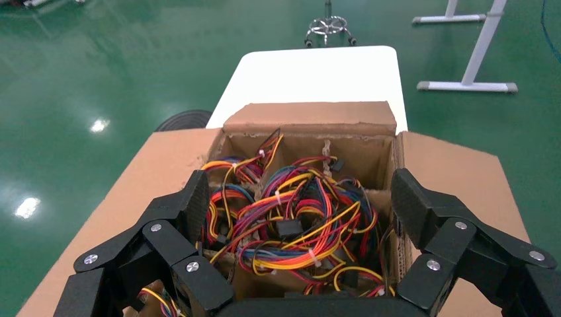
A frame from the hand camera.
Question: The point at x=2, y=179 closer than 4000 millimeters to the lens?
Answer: yes

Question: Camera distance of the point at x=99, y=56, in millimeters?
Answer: 2761 millimeters

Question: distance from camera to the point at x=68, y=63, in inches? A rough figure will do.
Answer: 107 inches

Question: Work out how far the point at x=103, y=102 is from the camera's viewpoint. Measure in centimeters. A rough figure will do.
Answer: 227 centimeters

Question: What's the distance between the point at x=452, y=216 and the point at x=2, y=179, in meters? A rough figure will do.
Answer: 2.52 meters

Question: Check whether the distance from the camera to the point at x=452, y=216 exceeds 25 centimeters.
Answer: no

